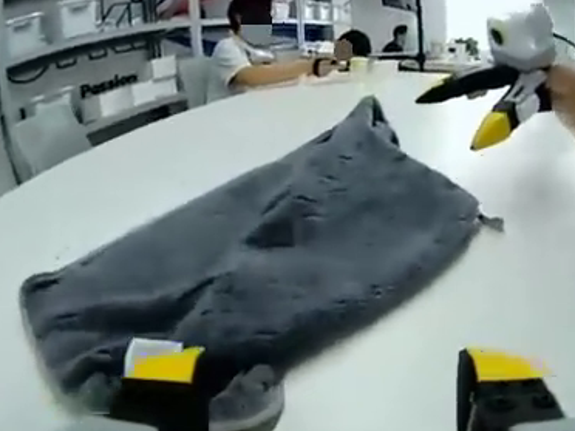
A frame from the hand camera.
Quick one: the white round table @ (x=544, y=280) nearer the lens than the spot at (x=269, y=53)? yes
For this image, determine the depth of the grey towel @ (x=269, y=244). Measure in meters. 0.258 meters
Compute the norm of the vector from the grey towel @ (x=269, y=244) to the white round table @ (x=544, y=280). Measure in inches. 9.0 inches
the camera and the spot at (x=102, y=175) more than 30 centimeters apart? yes
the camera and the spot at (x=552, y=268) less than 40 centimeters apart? yes
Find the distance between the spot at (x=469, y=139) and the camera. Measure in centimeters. 52.0 centimeters
